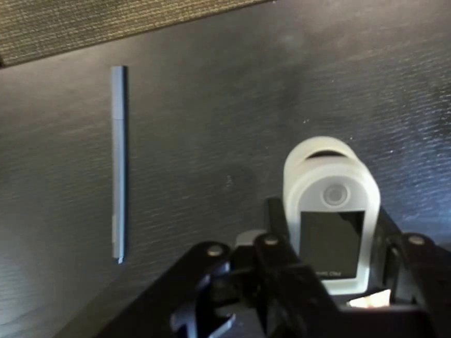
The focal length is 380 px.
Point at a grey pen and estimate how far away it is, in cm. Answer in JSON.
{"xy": [118, 164], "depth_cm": 29.4}
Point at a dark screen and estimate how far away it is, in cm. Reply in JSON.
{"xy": [332, 243], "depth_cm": 14.7}
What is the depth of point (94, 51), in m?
0.264
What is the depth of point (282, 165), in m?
0.299
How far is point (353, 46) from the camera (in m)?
0.268
